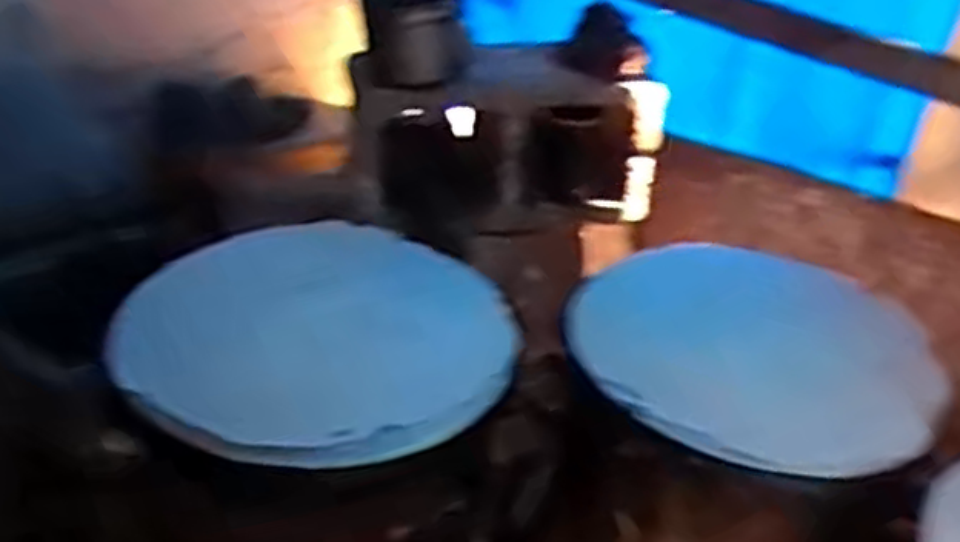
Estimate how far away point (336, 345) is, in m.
0.96
